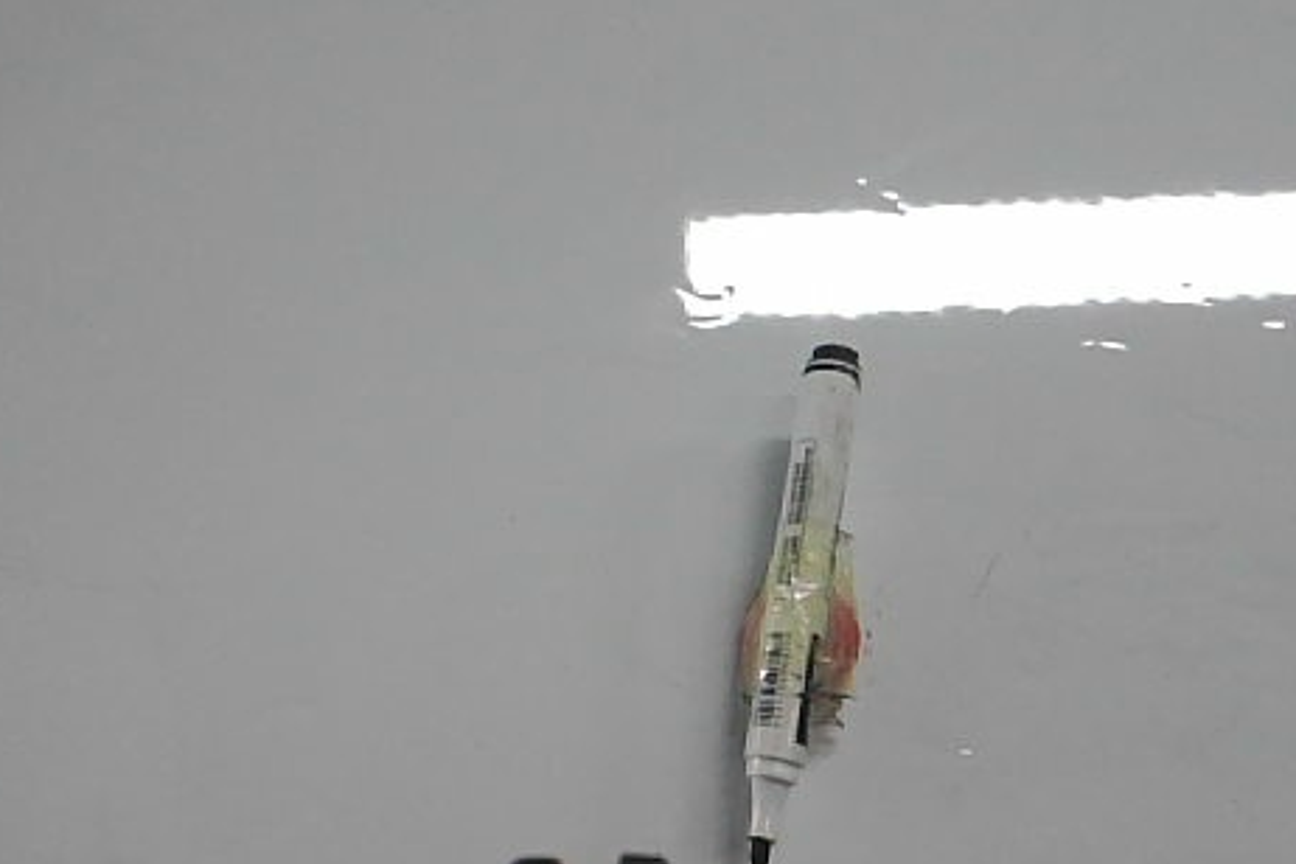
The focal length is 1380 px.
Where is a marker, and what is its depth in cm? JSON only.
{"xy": [800, 635], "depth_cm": 33.6}
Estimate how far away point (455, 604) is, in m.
0.363
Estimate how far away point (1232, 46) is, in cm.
43.3
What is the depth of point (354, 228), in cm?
40.4
